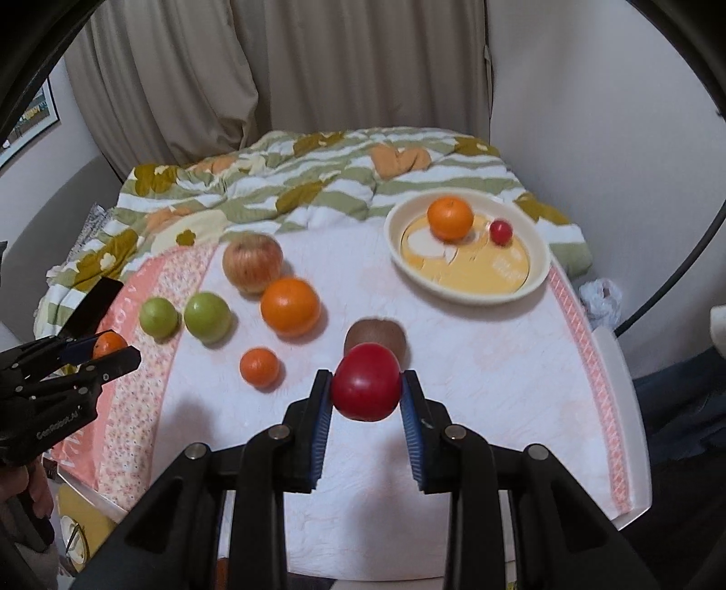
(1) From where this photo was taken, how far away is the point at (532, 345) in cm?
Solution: The camera is 24 cm from the point at (532, 345).
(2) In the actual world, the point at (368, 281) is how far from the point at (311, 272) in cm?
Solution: That's roughly 7 cm.
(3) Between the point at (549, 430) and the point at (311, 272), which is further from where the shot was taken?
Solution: The point at (311, 272) sits farther back.
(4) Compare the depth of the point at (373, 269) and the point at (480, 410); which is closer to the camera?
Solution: The point at (480, 410) is the nearer one.
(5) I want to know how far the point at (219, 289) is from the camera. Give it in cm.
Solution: Somewhere near 33 cm.
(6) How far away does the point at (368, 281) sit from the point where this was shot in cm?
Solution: Its depth is about 31 cm.
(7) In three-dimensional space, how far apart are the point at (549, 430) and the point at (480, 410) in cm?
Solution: I'd say 7 cm.
